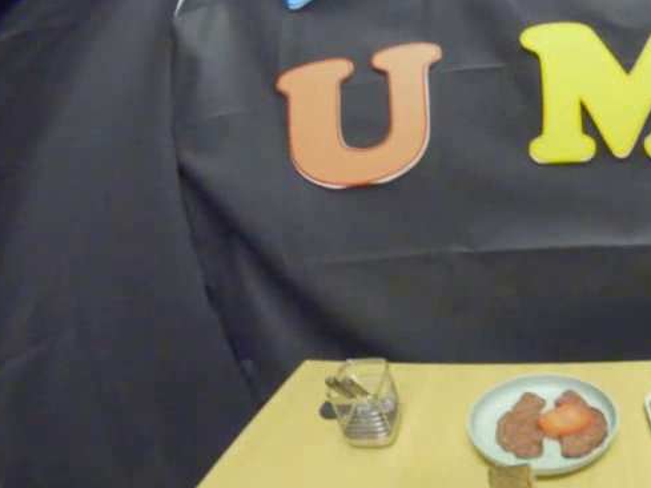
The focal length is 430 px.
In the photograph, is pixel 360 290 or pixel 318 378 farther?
pixel 360 290

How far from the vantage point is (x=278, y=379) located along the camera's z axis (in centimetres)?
99.1

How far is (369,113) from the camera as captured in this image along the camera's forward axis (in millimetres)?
788

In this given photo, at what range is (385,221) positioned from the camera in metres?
0.803

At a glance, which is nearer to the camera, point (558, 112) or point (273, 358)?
point (558, 112)

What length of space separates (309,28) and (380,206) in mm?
485

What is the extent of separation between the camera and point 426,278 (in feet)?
2.581

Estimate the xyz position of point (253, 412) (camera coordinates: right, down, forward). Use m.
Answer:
(-0.218, 0.458, 1.013)

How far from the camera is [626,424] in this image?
0.401 meters

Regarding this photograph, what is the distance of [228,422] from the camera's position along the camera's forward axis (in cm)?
95.1

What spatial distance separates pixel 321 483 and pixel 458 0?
36.45 inches

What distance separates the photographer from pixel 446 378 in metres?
0.647

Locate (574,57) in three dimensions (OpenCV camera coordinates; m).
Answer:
(0.378, -0.403, 0.604)

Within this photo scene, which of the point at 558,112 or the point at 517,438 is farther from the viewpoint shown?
the point at 558,112

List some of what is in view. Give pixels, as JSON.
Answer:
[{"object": "clear cup", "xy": [365, 403]}]

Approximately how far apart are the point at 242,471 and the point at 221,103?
798mm

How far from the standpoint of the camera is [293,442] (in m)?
0.576

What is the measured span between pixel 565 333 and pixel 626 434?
32.8 cm
